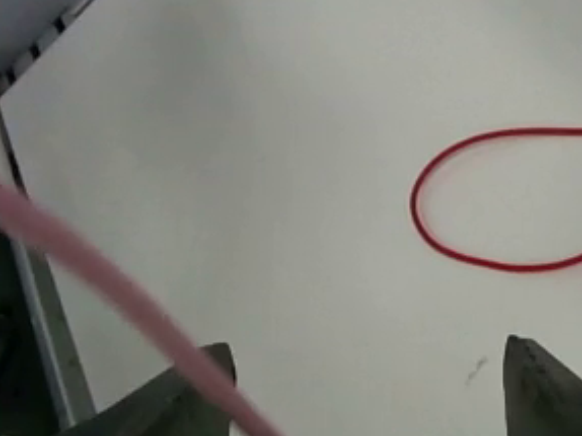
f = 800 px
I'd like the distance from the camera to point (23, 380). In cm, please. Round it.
48 centimetres.
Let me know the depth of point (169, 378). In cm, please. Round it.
12 centimetres.
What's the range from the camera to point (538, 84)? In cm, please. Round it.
36 centimetres.
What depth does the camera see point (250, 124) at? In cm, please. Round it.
46 centimetres.
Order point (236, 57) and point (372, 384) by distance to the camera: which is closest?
Point (372, 384).
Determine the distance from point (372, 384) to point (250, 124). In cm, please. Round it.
18 centimetres.
